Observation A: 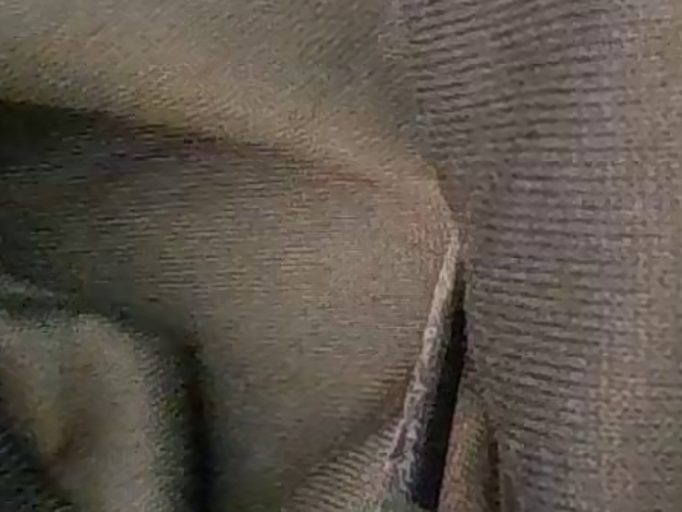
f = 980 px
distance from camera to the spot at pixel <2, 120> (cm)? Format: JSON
{"estimate_cm": 15.2}

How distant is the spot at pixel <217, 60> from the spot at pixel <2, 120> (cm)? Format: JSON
{"estimate_cm": 4.0}

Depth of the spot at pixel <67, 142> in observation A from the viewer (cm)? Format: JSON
{"estimate_cm": 15.3}

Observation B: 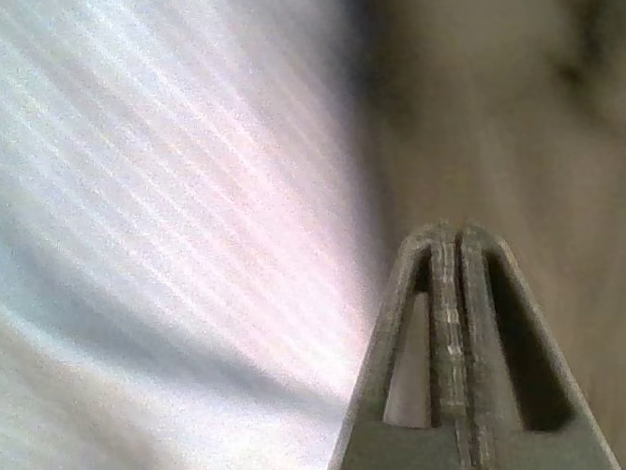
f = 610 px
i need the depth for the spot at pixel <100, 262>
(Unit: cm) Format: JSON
{"estimate_cm": 22.0}

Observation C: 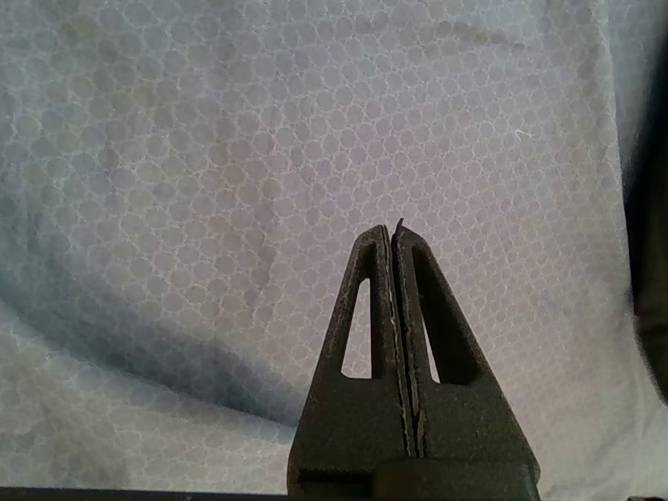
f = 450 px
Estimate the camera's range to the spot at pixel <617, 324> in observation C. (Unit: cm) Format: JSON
{"estimate_cm": 26.5}

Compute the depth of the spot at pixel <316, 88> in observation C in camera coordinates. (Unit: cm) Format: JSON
{"estimate_cm": 16.6}

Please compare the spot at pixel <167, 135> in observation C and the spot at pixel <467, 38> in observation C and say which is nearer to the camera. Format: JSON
{"estimate": "spot at pixel <167, 135> in observation C"}

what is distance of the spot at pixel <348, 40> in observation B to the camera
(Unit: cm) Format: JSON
{"estimate_cm": 26.2}

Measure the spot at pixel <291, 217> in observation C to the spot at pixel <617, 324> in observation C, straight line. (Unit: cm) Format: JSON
{"estimate_cm": 21.8}

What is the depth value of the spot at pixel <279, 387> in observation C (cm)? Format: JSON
{"estimate_cm": 17.8}

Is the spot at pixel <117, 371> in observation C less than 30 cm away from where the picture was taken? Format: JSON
{"estimate": true}

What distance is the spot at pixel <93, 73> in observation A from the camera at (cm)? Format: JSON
{"estimate_cm": 13.7}

